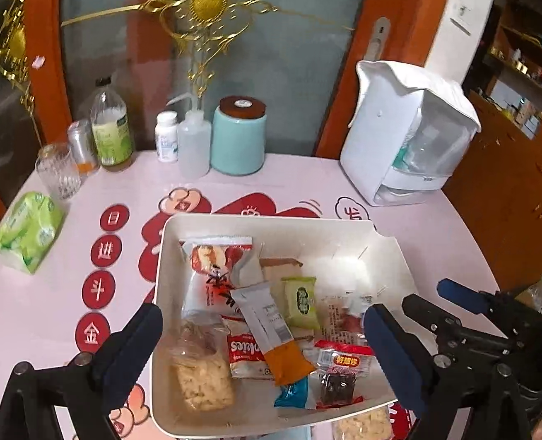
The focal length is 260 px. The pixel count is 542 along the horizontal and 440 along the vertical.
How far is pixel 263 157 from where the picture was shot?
0.50 meters

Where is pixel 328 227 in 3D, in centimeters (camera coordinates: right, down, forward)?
(7.9, 1.0, 34.3)

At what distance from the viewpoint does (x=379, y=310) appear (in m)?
0.10

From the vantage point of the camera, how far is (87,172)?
41.8 cm

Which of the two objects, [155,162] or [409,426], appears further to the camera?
[155,162]

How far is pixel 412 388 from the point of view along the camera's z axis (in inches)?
2.35

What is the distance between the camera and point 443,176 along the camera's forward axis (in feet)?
1.58

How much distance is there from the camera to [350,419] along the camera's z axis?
8.57 inches

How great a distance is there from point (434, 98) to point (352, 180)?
254 mm

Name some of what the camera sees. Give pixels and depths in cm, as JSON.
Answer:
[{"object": "white tray", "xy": [381, 253], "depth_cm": 35.9}]

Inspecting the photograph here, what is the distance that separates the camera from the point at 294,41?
0.41 metres

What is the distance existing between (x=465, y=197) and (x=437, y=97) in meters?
1.81

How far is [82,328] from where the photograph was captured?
0.24m

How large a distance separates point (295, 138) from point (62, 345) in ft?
2.04

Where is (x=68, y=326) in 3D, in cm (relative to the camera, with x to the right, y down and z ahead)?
(-26.8, 13.7, 23.5)

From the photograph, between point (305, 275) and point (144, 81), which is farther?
point (144, 81)

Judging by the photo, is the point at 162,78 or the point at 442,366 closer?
the point at 442,366

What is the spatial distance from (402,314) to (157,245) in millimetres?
365
